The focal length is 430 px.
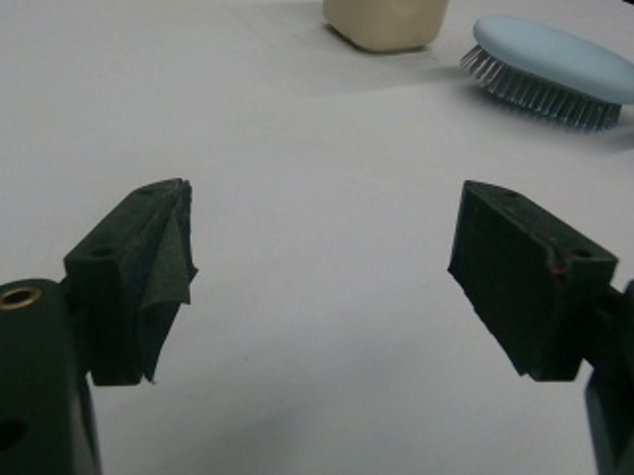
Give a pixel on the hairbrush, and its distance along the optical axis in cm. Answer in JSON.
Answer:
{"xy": [555, 62], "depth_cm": 28.2}

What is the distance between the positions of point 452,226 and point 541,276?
0.128m

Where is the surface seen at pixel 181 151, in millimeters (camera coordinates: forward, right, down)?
(217, -69, -44)

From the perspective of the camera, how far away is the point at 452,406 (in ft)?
0.459

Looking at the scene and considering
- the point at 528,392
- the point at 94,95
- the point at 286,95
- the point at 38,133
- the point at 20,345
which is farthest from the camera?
the point at 286,95

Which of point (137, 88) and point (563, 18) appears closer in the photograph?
point (137, 88)

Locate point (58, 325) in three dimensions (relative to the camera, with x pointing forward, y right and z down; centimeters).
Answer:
(6.4, -3.9, 1.3)

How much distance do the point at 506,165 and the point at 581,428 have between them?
0.152 metres

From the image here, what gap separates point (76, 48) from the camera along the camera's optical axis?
282 mm

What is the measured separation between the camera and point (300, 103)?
0.269 m

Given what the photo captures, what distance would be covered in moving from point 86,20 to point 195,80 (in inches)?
4.85

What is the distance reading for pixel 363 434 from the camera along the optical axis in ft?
0.424

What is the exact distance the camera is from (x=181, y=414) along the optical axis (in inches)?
4.92

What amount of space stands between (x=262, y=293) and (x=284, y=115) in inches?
5.27

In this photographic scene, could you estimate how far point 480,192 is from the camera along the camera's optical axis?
3.90 inches

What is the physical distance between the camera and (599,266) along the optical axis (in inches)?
2.94

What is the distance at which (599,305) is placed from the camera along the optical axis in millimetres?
77

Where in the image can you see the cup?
(385, 20)

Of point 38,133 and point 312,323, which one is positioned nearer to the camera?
point 312,323
